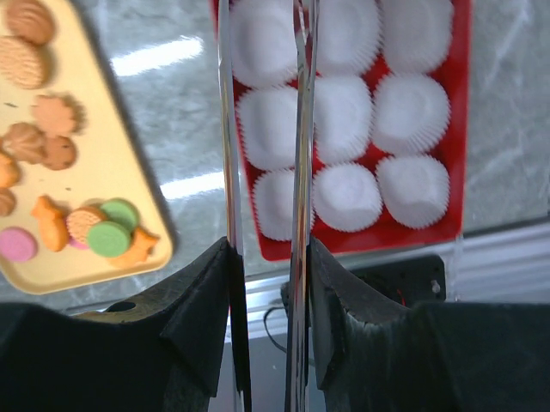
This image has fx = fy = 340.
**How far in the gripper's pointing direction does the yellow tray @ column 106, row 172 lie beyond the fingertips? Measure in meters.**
0.183

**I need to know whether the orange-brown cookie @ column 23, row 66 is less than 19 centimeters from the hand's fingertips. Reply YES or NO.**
NO.

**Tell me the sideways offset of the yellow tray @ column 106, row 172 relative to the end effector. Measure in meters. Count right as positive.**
-0.191

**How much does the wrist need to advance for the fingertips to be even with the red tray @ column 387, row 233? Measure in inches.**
5.0

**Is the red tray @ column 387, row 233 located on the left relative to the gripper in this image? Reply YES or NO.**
NO.

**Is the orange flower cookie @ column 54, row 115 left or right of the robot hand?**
left

